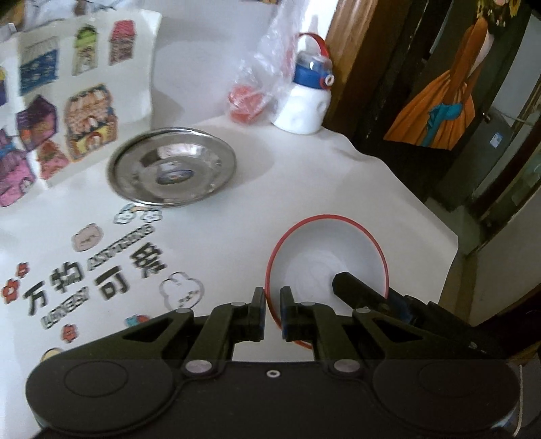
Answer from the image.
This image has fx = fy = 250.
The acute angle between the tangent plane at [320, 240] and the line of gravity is 33 degrees.
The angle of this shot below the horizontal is 48 degrees.
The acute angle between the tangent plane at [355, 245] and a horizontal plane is 61 degrees.
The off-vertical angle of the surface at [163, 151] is 64 degrees.
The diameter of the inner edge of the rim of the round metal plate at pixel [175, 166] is 0.15m.
